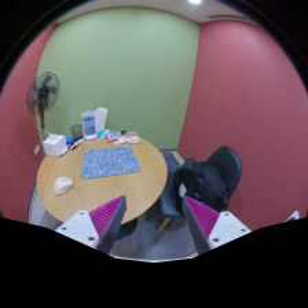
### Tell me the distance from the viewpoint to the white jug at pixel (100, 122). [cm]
114.6

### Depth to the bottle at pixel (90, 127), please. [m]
0.762

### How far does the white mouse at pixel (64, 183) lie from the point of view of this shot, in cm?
39.6

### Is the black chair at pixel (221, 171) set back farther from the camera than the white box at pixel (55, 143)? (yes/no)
yes

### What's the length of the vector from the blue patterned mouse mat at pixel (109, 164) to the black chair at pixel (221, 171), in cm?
79.8

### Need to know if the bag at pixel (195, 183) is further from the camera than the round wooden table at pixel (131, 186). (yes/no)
yes

